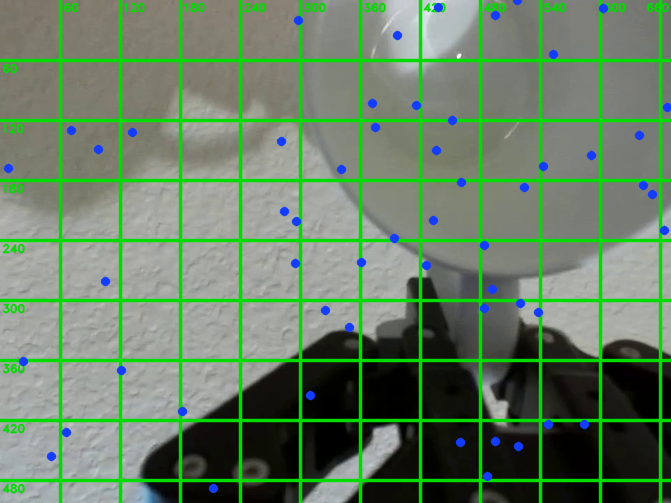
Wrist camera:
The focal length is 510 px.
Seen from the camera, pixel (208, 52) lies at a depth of 0.28 meters.
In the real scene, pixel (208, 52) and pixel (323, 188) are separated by 0.09 meters, point to point.
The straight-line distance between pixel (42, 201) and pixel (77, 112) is 0.05 meters.
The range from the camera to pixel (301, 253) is 0.27 meters.
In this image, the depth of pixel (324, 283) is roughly 0.27 meters.
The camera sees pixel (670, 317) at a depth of 0.27 meters.
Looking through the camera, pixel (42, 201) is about 0.27 meters away.
